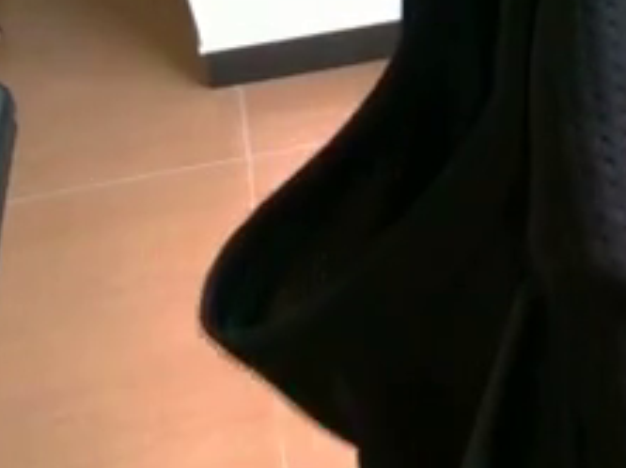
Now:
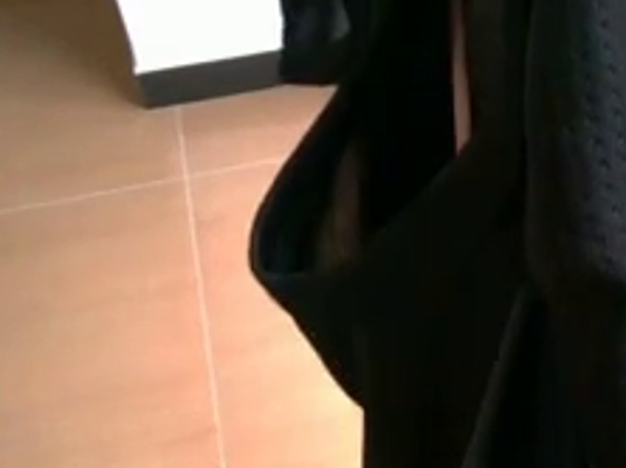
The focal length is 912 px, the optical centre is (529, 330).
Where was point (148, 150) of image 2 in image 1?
[210, 130]
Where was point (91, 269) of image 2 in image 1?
[156, 247]
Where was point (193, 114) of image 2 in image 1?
[256, 94]
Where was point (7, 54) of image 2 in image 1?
[76, 34]
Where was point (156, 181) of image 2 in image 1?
[220, 161]
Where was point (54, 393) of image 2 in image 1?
[121, 369]
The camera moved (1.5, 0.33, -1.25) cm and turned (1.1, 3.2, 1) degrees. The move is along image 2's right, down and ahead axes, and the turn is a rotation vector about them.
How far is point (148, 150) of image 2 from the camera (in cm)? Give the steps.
Match in image 1: (210, 130)
Lens distortion: small
With the camera's turn undone = (210, 130) rotated by (-1.1, -3.2, -1) degrees = (150, 150)
Disparity in x = 150 − 148 = 2 px, too small to triangulate
Estimated depth ≈ 188.6 cm
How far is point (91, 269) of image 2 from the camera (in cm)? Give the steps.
Match in image 1: (156, 247)
Lens distortion: small
With the camera's turn undone = (156, 247) rotated by (-1.1, -3.2, -1) degrees = (94, 270)
Disparity in x = 94 − 91 = 3 px, too small to triangulate
Estimated depth ≈ 164.6 cm
